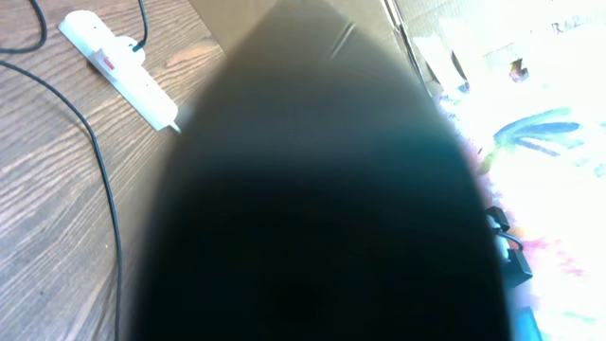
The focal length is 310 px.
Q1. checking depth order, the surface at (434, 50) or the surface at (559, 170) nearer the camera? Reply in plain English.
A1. In the depth comparison of the surface at (434, 50) and the surface at (559, 170), the closer one is the surface at (434, 50).

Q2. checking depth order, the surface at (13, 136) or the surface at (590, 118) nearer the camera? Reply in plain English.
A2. In the depth comparison of the surface at (13, 136) and the surface at (590, 118), the closer one is the surface at (13, 136).

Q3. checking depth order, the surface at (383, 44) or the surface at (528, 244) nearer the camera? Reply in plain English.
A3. In the depth comparison of the surface at (383, 44) and the surface at (528, 244), the closer one is the surface at (383, 44).

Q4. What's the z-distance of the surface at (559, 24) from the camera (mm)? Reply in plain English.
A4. The depth of the surface at (559, 24) is 727 millimetres.

